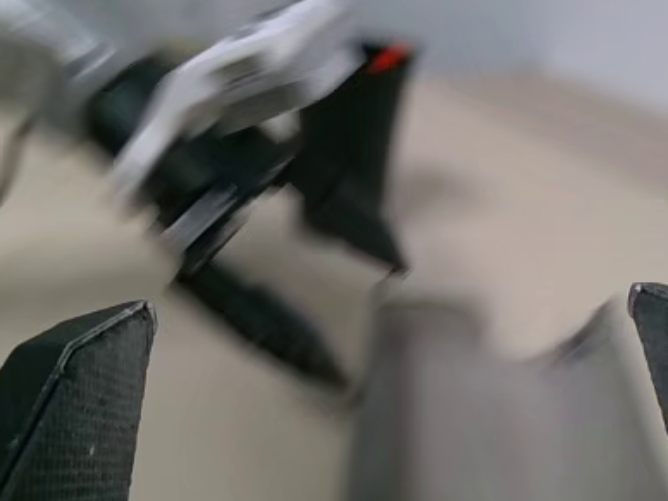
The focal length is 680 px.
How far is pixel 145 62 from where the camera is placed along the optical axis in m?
0.26

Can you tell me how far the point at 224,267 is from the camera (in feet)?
0.85

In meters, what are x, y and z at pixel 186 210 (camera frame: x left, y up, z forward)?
(0.053, 0.014, 0.248)

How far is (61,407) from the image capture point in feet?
0.22

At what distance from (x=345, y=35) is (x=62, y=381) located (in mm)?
200

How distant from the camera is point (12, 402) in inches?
2.59

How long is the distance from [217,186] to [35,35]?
8.5 centimetres

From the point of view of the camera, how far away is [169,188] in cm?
24.6

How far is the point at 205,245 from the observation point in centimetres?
24.9

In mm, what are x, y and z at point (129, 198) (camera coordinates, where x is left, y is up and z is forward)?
(74, 19, 247)

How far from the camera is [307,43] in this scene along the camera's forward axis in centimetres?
22.9

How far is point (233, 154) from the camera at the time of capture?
0.830ft

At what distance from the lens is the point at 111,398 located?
0.269 feet

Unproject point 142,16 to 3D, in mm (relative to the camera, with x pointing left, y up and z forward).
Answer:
(78, 95, 277)

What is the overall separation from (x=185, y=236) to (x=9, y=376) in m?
0.18
